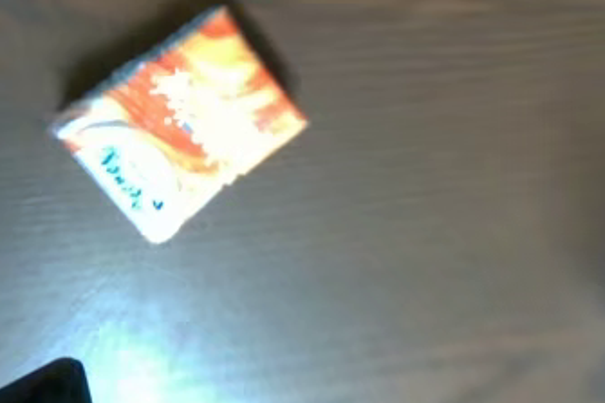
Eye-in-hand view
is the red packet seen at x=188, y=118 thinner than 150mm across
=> yep
